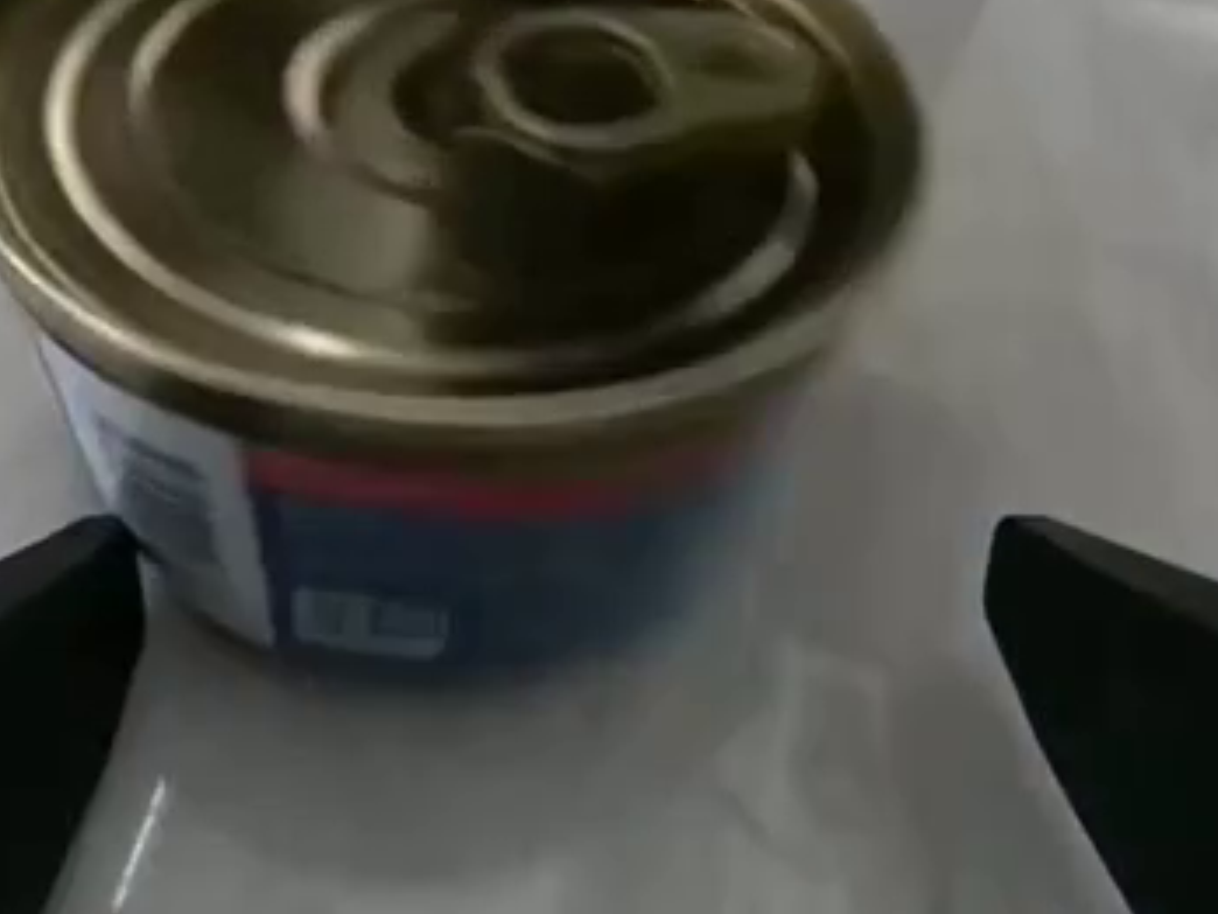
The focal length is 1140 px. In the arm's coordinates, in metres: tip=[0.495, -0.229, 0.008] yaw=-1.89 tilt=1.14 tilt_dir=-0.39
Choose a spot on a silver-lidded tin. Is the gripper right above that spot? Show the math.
Silver-lidded tin: pixel (432, 131)
Where the gripper would land: (573, 563)
Offset right in the picture ≈ -0.018 m
Offset up in the picture ≈ 0.016 m
Picture right, in the arm's axes = (cos(yaw), sin(yaw)) = (cos(-1.89), sin(-1.89)) = (-0.314, -0.949)
Picture up, in the arm's axes = (-sin(yaw), cos(yaw)) = (0.949, -0.314)
Move = offset right × picture right + offset up × picture up = -0.018 × (-0.314, -0.949) + 0.016 × (0.949, -0.314) = (0.021, 0.012) m
Target = tip + move = (0.495, -0.229) + (0.021, 0.012) = (0.516, -0.217) m
Distance to move = √(0.021² + 0.012²) = 0.024 m
Lined up (within 0.02 m)? 0.024 ≥ 0.02, so no
